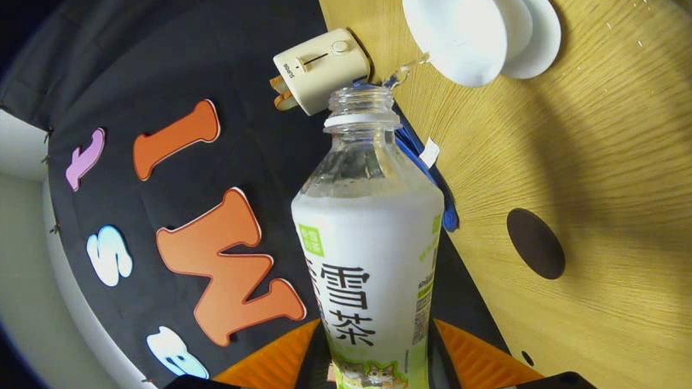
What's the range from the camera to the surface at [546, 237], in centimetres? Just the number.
19.8
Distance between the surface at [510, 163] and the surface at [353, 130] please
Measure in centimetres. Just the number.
18.4
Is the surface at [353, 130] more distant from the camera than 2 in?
Yep
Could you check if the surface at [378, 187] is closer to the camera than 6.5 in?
Yep
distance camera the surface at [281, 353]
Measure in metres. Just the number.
0.098
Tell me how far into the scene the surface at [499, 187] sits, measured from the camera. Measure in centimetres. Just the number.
24.9
